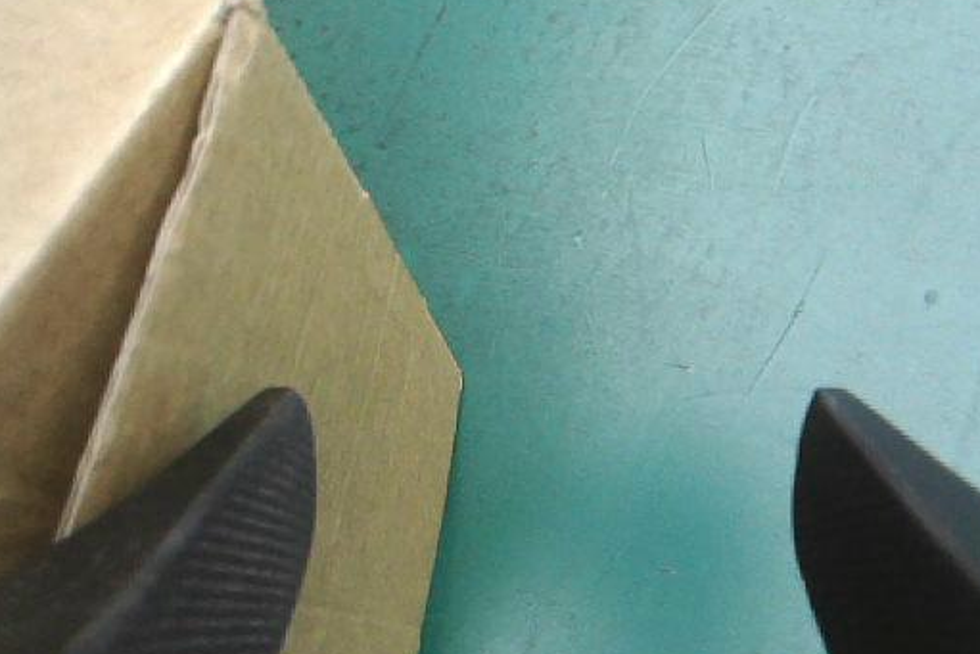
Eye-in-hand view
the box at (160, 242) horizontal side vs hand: left
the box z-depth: 10cm
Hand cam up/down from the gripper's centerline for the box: up
